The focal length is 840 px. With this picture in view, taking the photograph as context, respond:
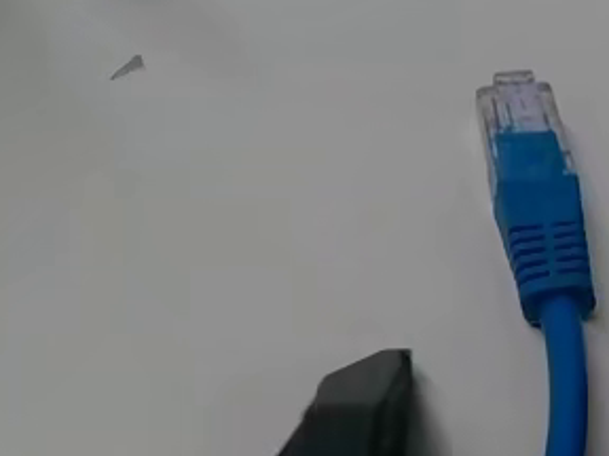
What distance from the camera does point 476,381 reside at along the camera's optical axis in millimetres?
102

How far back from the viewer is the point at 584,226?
10.7cm

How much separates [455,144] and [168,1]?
0.063 m

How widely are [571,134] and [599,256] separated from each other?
0.025 metres

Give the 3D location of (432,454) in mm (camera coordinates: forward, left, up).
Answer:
(97, -15, -27)

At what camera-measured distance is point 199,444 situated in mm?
102

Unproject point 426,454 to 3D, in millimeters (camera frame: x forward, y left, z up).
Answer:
(97, -14, -27)

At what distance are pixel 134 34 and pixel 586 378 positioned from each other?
0.329 feet

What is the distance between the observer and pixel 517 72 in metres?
0.138

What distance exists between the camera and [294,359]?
10.8 cm

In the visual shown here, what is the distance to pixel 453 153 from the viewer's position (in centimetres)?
13.0

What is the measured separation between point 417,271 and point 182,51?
0.204 ft

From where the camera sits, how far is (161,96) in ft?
0.475

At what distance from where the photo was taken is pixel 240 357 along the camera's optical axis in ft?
0.359

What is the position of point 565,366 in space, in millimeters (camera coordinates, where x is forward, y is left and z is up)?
(97, -31, -17)

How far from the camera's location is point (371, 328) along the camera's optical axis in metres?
0.110
